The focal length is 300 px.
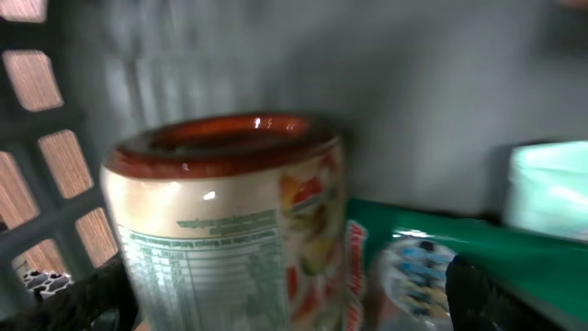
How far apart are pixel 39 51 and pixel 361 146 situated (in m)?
0.122

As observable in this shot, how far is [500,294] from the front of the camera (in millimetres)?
72

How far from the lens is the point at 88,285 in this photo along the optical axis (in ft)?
0.235

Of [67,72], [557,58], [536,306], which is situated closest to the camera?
[536,306]

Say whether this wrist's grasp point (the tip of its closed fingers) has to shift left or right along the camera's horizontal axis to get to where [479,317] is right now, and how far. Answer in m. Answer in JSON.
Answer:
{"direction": "right", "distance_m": 0.049}

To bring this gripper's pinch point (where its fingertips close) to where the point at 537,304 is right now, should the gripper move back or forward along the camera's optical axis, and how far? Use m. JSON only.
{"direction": "back", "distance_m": 0.025}

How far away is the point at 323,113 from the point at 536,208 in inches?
3.12

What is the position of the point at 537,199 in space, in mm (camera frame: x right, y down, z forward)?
(80, 11, 98)

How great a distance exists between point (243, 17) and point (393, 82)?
0.059m

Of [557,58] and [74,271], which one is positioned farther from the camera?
[74,271]

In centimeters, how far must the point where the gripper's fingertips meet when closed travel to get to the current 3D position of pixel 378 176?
5.3

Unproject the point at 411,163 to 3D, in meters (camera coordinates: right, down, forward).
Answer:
(0.046, -0.001, 0.117)

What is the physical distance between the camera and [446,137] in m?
0.109

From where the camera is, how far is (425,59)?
0.331 feet

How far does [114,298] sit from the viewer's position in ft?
0.260

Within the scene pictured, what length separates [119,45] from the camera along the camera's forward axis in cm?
12.0

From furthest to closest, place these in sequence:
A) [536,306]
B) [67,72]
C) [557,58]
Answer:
[67,72], [557,58], [536,306]

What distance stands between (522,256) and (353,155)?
0.207ft

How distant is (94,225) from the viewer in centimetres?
12.8

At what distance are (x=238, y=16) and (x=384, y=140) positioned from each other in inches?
2.81

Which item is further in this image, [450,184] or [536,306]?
[450,184]

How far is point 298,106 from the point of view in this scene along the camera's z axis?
0.117 metres

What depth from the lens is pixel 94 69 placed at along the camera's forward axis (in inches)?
4.78

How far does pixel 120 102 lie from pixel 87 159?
28 millimetres

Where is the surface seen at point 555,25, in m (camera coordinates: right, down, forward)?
(0.080, -0.043, 0.090)

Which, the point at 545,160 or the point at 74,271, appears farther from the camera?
the point at 74,271

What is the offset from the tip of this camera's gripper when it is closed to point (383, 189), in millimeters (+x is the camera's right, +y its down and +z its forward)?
(38, -24, 28)
